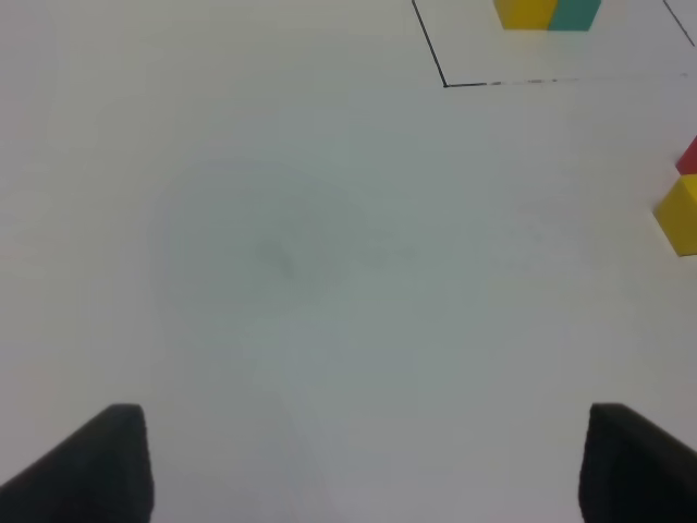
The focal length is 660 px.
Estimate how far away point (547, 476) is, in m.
0.350
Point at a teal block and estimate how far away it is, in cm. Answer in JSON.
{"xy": [579, 21], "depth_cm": 55.5}
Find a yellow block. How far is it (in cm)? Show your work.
Location: (676, 213)
Edge pixels: (675, 183), (675, 251)
Apparent size = 251 − 183 = 68 px
Actual size ≈ 4.5 cm
Distance = focal length × actual size ÷ apparent size = 660 × 4.5 ÷ 68 = 43.7 cm
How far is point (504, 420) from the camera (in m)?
0.365
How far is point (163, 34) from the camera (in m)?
0.510
